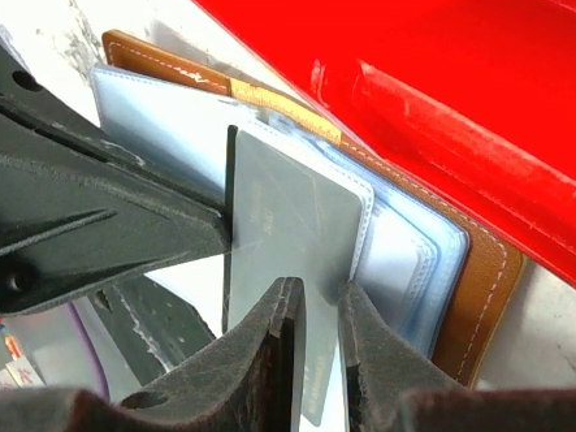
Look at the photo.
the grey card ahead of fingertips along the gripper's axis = 2.4 centimetres.
